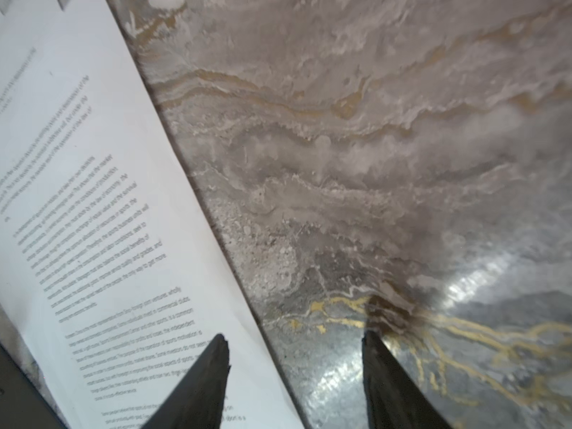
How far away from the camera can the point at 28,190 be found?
17.4cm

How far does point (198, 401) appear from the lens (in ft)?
0.221

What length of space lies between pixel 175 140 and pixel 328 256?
88 millimetres

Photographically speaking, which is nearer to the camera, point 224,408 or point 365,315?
point 365,315

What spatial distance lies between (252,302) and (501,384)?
10.3 cm

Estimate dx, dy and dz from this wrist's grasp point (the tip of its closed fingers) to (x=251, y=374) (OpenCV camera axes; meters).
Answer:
(-0.019, 0.031, 0.035)

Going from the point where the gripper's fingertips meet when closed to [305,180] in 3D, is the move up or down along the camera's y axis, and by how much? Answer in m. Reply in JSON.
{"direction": "up", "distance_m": 0.062}

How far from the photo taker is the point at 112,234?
0.149 metres

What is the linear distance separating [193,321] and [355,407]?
0.303 ft

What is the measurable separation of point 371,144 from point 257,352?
0.357 ft

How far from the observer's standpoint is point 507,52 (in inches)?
2.63

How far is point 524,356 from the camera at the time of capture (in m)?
0.082

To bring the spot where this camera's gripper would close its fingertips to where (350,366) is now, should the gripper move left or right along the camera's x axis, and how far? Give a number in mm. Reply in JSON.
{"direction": "right", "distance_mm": 28}

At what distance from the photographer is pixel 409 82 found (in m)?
0.077

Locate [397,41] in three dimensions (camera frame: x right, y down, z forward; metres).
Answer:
(0.036, -0.053, 0.076)

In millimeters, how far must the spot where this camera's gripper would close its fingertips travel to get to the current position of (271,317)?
25

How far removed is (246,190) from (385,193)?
0.058 meters

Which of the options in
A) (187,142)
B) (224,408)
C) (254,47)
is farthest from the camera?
(224,408)

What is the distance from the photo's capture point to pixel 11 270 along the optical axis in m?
0.209

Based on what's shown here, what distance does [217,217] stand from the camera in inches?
4.64

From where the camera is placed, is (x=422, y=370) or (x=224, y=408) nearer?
(x=422, y=370)

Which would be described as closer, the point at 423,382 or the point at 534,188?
the point at 534,188

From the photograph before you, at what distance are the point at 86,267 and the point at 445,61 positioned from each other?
22.1 centimetres

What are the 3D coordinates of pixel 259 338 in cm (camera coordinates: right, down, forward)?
(-1.3, 5.9, 12.3)

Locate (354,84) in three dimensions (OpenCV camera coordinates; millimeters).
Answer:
(24, -43, 83)

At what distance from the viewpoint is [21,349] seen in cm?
23.6

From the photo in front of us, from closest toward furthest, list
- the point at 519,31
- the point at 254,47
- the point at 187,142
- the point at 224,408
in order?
the point at 519,31, the point at 254,47, the point at 187,142, the point at 224,408
